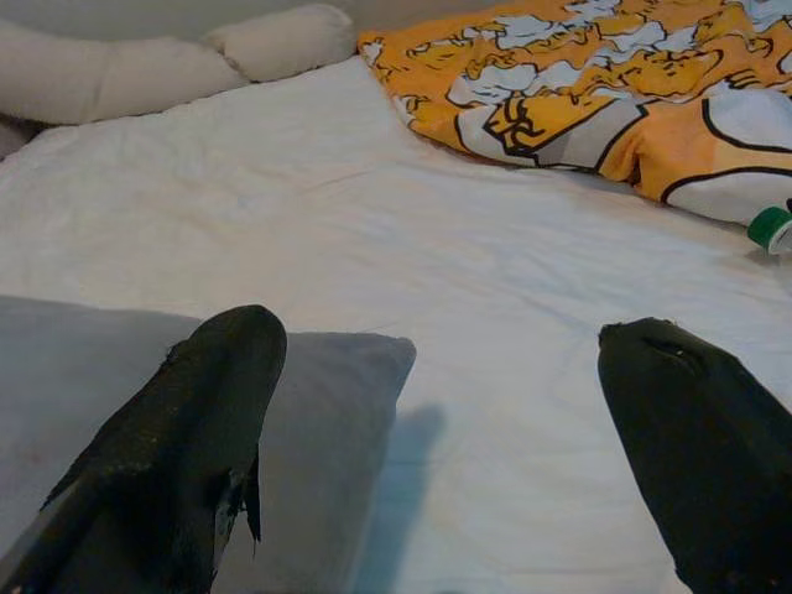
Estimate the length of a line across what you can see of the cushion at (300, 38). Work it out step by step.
Real span ≈ 25.7 cm
Edges: (227, 59), (351, 25)
Apparent span = √((351 - 227)² + (59 - 25)²) = 129 px
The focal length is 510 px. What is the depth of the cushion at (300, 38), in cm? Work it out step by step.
Distance from the camera = focal length × real span / apparent span = 510 × 25.7 / 129 = 101.6 cm
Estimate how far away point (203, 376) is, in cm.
7.0
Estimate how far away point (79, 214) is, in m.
0.663
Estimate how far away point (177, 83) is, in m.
0.955
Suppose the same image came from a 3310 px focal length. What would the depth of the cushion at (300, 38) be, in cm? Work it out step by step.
Distance from the camera = focal length × real span / apparent span = 3310 × 25.7 / 129 = 659.4 cm
